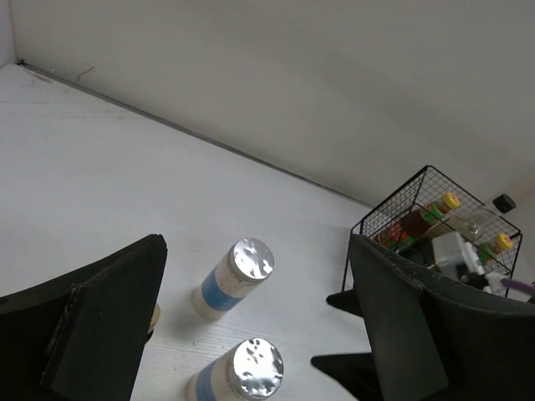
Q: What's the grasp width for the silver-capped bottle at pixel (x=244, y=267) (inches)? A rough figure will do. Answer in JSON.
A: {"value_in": 2}
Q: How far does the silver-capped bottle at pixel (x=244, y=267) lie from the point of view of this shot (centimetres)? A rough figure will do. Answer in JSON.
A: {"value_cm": 38}
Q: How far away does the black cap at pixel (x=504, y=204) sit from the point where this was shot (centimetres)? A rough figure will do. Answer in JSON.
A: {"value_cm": 56}
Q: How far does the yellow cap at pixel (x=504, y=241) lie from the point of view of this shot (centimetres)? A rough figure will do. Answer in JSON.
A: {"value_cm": 61}
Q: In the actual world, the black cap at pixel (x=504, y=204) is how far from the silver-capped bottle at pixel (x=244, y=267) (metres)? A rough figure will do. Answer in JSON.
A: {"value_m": 0.48}
